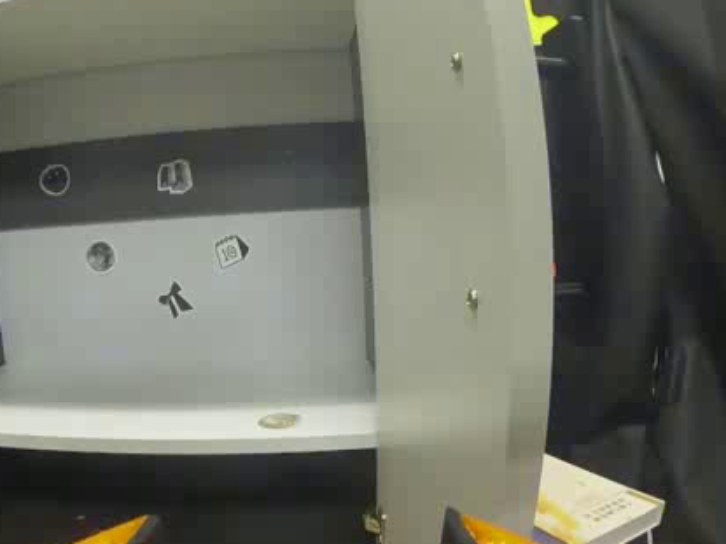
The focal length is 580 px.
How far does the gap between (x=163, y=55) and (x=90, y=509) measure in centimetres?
64.4

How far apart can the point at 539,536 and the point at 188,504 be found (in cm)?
43.2

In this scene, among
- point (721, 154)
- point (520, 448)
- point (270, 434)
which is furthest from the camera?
point (721, 154)

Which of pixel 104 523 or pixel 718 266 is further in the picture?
pixel 718 266

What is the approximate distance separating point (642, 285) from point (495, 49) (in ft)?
2.99

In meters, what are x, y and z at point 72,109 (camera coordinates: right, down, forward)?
(-0.366, -0.243, 0.615)

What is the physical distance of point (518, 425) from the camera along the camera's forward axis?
0.16m

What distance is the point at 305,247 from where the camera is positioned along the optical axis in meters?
0.67

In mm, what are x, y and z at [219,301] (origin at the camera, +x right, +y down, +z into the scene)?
(-173, 41, 655)

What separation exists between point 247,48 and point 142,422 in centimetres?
49.7

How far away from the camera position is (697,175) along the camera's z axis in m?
0.82

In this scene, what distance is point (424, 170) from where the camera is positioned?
0.25m

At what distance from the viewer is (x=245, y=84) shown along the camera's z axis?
2.122 ft

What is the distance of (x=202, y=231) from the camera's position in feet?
2.12

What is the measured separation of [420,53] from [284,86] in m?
0.47

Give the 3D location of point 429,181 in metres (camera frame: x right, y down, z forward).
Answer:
(0.030, -0.045, 0.239)

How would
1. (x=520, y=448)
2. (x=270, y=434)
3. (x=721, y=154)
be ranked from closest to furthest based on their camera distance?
(x=520, y=448), (x=270, y=434), (x=721, y=154)

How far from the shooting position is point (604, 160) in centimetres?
96.5

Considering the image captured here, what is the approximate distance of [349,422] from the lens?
1.480 feet

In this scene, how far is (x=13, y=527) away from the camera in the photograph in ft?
1.59

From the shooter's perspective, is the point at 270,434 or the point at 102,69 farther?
the point at 102,69

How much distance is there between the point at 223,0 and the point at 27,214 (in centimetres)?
39.1

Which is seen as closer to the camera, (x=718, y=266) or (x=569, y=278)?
(x=718, y=266)
